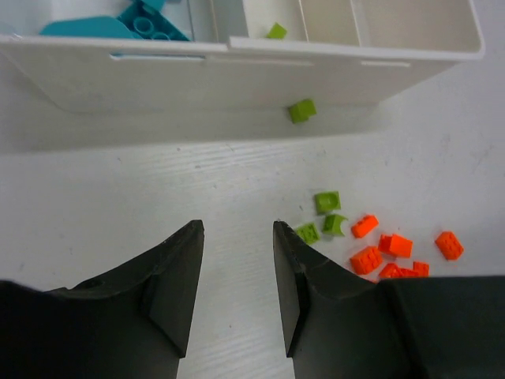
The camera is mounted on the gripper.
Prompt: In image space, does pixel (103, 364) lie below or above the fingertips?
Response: below

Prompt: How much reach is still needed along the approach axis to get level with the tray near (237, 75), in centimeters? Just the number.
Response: 9.9

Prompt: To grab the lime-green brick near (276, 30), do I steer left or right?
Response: right

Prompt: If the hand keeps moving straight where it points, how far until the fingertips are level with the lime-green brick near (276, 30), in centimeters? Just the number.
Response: 19.0

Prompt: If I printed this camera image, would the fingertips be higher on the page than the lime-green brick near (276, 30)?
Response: no

